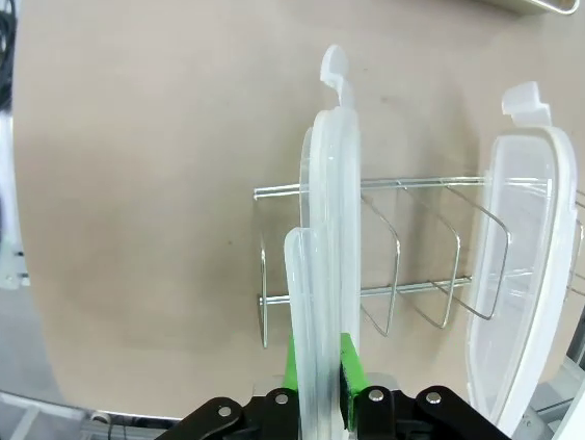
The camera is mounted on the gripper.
### Could you estimate how far the surface at x=152, y=363 is from the camera?
1) 6.4 centimeters
2) 3.0 centimeters
3) 30.4 centimeters
4) 14.0 centimeters
3

### Let me check the distance from the surface at x=250, y=93 to the surface at x=482, y=5.
1) 20.9 centimeters
2) 11.4 centimeters
1

### What's the z-distance of the surface at x=482, y=5 from the camera?
1) 25.2 centimeters
2) 3.6 centimeters
3) 6.9 centimeters
4) 13.2 centimeters
1

### Give me the depth of the surface at x=35, y=79.
1) 23.1 centimeters
2) 11.5 centimeters
1

### What's the camera depth reading for the surface at x=250, y=93?
1) 49.6 centimeters
2) 13.2 centimeters
3) 25.6 centimeters
3

### Please tell me whether the surface at x=268, y=319 or the surface at x=52, y=100 is farther from the camera.
1) the surface at x=268, y=319
2) the surface at x=52, y=100
1

### how far away is the surface at x=178, y=141 from the camera in this shot
1) 16.8 centimeters
2) 25.9 centimeters
3) 39.9 centimeters
2

### What's the spatial distance between the surface at x=152, y=363 and the surface at x=52, y=100?
1) 23.8 centimeters
2) 6.9 centimeters
3) 12.8 centimeters
4) 3.7 centimeters
1

